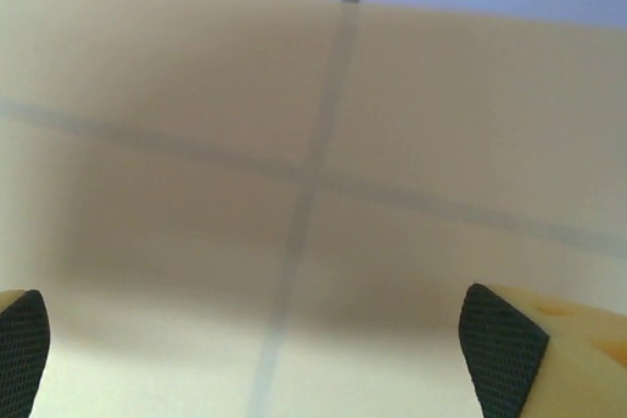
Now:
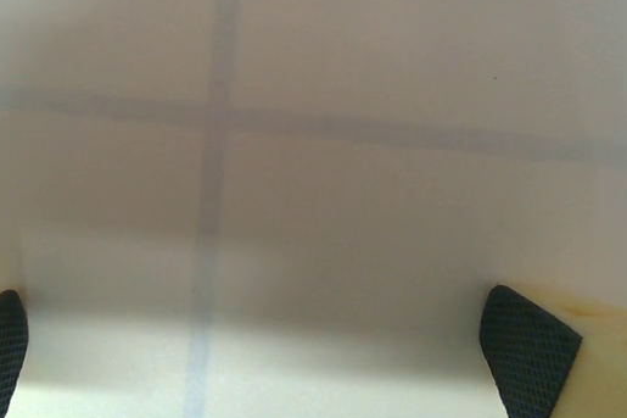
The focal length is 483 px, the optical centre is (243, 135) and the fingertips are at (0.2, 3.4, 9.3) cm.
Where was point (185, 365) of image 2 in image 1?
[259, 347]
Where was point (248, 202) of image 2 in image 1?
[327, 241]
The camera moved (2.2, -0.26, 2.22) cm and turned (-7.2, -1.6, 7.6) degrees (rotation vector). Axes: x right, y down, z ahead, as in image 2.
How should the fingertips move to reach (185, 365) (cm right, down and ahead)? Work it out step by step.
Match in image 1: (259, 347)
Lens distortion: small
Corrected for the turn = (259, 347) rotated by (7.2, 1.6, -7.6) degrees = (294, 274)
Parallax in x = 294 - 185 = 109 px
Pixels from centre = 294 - 243 = 51 px
Depth = (focal length * move right - pixels from centre * move ahead) / parallax = (483 * 2.2 - 51 * 2.22) / 109 = (1062.6 - 113.22) / 109 = 949.38 / 109 = 8.7 cm
Right of the camera = (x - centre x) * depth / focal length = (185 - 243) * 8.7 / 483 = -1.0 cm
Down from the camera = (y - centre y) * depth / focal length = (365 - 135) * 8.7 / 483 = 4.1 cm
From the fingertips = (right, down, depth) - fingertips = (-1.0, 4.1, 8.7) - (0.2, 3.4, 9.3) = (-1.2, 0.7, -0.6) cm
Would the fingertips close on that exact spot? yes
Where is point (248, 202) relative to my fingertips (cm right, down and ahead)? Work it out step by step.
Match in image 1: (327, 241)
Lens distortion: small
Corrected for the turn = (327, 241) rotated by (7.2, 1.6, -7.6) degrees = (348, 167)
Parallax in x = 348 - 248 = 100 px
Pixels from centre = 348 - 243 = 105 px
Depth = (focal length * move right - pixels from centre * move ahead) / parallax = (483 * 2.2 - 105 * 2.22) / 100 = (1062.6 - 233.1) / 100 = 829.5 / 100 = 8.3 cm
Right of the camera = (x - centre x) * depth / focal length = (248 - 243) * 8.3 / 483 = 0.1 cm
Down from the camera = (y - centre y) * depth / focal length = (202 - 135) * 8.3 / 483 = 1.2 cm
From the fingertips = (right, down, depth) - fingertips = (0.1, 1.2, 8.3) - (0.2, 3.4, 9.3) = (-0.1, -2.2, -1.0) cm
Would the fingertips close on that exact spot? no
